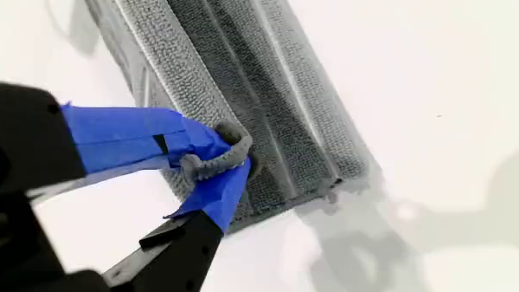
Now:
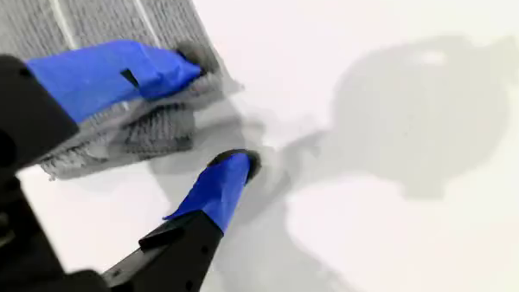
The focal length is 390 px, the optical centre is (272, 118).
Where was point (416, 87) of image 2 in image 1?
[364, 146]
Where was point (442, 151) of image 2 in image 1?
[393, 190]
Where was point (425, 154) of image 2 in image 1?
[382, 193]
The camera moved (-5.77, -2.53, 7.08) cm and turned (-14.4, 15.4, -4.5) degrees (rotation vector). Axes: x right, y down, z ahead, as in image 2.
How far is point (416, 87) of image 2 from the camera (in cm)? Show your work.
Same point in image 1: (364, 146)
Lens distortion: small
With the camera's turn undone = (364, 146) rotated by (14.4, -15.4, 4.5) degrees = (259, 50)
Parallax in x = 259 − 416 = -157 px
Pixels from centre = 259 − 272 = -13 px
Depth = (focal length × move right − pixels from centre × move ahead) / parallax = (390 × (-5.77) − (-13) × 7.08) / (-157) = (-2250.3 − (-92.04)) / (-157) = -2158.26 / (-157) = 13.7 cm
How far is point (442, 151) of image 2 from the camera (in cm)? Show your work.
Same point in image 1: (393, 190)
Lens distortion: small
With the camera's turn undone = (393, 190) rotated by (14.4, -15.4, 4.5) degrees = (281, 94)
Parallax in x = 281 − 442 = -161 px
Pixels from centre = 281 − 272 = 9 px
Depth = (focal length × move right − pixels from centre × move ahead) / parallax = (390 × (-5.77) − 9 × 7.08) / (-161) = (-2250.3 − 63.72) / (-161) = -2314.02 / (-161) = 14.4 cm
